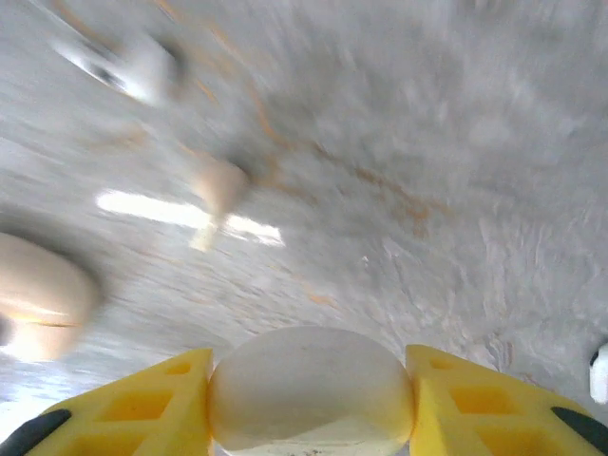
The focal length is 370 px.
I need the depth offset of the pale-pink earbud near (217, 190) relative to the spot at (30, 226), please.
Looks like -1.1 in.
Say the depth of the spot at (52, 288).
Maybe 5.1 in.
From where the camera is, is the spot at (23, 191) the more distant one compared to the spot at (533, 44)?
yes
